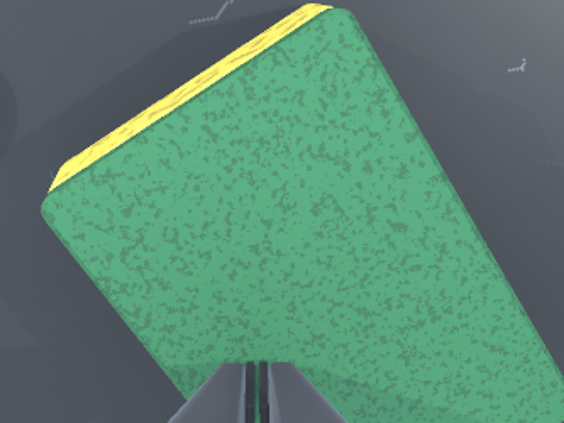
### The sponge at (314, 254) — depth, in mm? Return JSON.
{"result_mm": 127}

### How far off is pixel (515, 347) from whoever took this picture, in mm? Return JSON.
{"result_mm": 139}

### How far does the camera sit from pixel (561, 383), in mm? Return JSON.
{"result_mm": 143}

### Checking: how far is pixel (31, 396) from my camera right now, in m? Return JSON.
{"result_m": 0.154}

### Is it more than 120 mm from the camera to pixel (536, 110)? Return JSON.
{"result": true}

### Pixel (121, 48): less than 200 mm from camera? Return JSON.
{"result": true}

